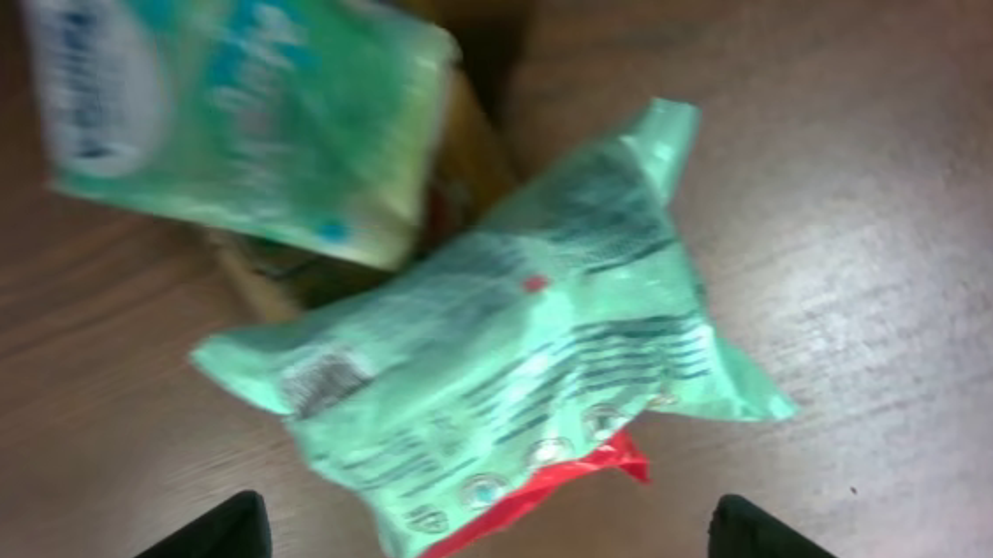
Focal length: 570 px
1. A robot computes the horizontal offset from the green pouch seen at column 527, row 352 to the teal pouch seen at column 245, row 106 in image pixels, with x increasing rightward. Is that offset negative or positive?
Negative
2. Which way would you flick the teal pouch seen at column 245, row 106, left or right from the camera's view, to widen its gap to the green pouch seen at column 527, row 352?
Left
